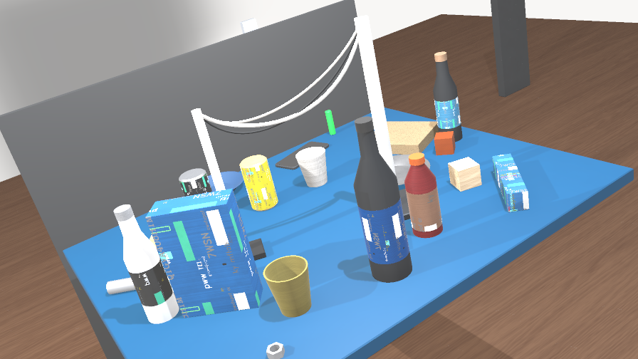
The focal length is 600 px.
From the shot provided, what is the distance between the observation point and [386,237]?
3.427 ft

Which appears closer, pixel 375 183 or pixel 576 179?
pixel 375 183

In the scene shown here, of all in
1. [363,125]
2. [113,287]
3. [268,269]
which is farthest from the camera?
[113,287]

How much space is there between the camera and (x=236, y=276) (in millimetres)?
1073

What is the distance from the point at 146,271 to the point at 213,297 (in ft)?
0.420

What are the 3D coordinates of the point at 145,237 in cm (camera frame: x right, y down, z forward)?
(-31.1, 10.4, 108.0)

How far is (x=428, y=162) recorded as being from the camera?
4.780ft

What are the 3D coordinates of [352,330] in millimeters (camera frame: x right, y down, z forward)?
(54, 248, 990)

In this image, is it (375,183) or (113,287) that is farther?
(113,287)

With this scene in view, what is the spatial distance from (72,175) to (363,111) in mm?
918

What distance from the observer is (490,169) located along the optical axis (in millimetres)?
1396

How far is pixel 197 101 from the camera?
165.5 centimetres

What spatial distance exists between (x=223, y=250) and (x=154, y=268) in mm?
138

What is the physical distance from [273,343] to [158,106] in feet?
2.777

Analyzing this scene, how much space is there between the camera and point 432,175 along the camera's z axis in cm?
115.5

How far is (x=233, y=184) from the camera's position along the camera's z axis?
1615 millimetres

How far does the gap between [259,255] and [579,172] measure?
70.8 cm

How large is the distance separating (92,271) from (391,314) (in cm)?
72.2

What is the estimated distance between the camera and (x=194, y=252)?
105.6 cm

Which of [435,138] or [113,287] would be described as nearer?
[113,287]

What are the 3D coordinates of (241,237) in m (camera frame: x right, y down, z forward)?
(-0.137, 0.103, 1.067)

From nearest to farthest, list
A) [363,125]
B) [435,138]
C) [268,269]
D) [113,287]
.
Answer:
1. [363,125]
2. [268,269]
3. [113,287]
4. [435,138]

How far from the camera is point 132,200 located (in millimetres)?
1624
